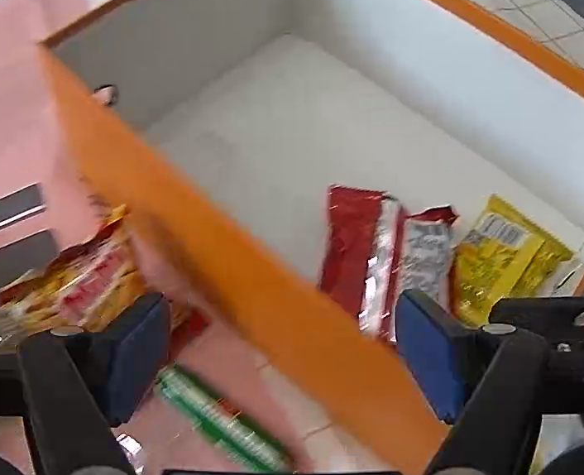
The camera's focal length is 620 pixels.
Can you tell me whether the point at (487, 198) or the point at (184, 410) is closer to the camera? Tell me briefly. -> The point at (184, 410).
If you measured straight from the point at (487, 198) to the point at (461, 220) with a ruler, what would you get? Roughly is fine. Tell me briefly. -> Close to 1 inch.
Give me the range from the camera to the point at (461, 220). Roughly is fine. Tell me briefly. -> 15 inches.
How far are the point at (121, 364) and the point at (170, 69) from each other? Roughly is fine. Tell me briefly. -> It comes to 13 inches.
